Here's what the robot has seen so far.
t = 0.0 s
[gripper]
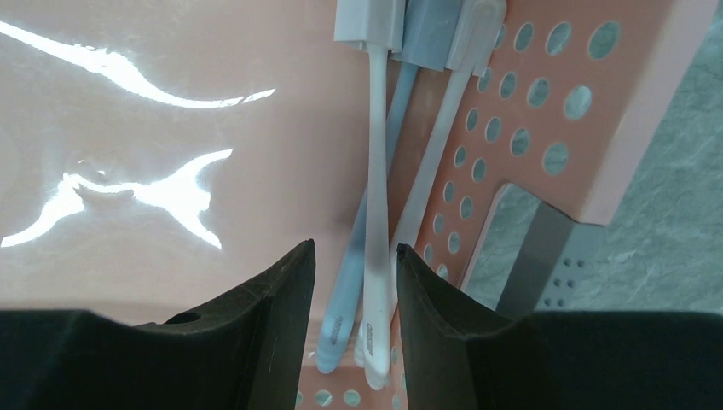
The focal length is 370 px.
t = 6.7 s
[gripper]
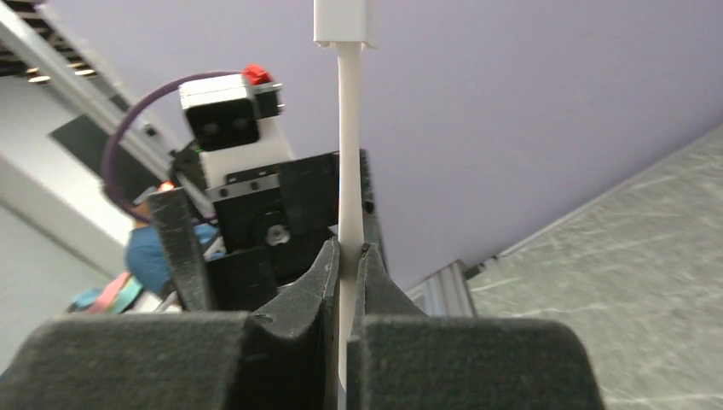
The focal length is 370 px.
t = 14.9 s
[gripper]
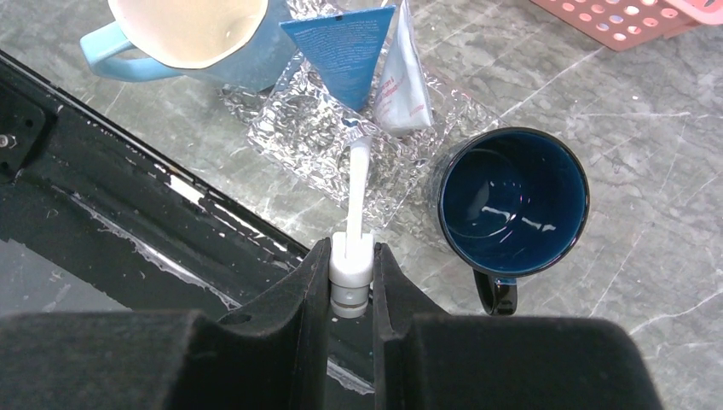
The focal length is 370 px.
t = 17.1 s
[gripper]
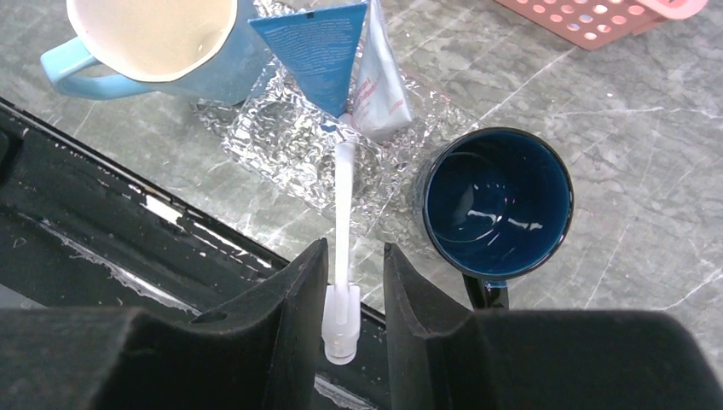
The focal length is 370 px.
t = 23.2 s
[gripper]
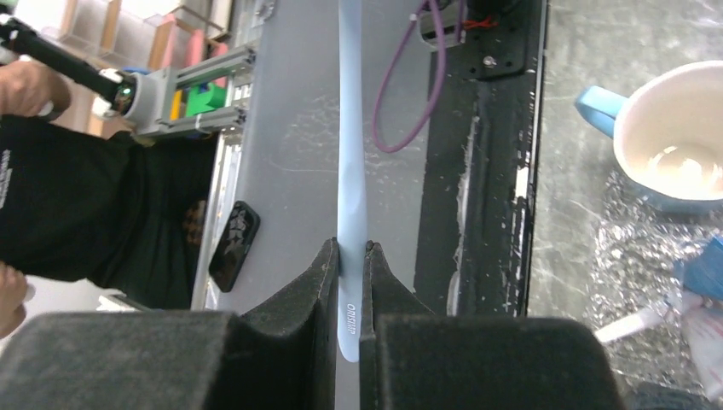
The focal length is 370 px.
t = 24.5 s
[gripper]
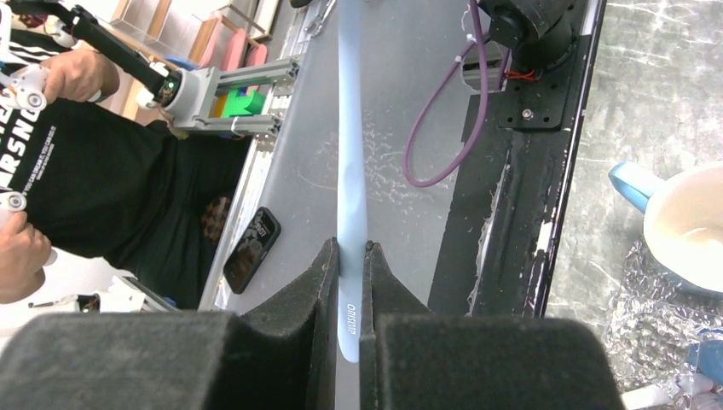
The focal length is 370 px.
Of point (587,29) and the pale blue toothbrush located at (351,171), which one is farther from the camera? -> It would be point (587,29).
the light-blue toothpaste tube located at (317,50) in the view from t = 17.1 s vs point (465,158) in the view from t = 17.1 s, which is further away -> Point (465,158) in the view from t = 17.1 s is the more distant one.
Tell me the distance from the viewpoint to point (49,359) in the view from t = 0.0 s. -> Somewhere near 3.1 centimeters.
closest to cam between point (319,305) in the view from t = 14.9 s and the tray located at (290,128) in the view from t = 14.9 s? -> I'd say point (319,305) in the view from t = 14.9 s.
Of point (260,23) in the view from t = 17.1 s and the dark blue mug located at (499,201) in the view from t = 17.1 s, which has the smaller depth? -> Point (260,23) in the view from t = 17.1 s is nearer.
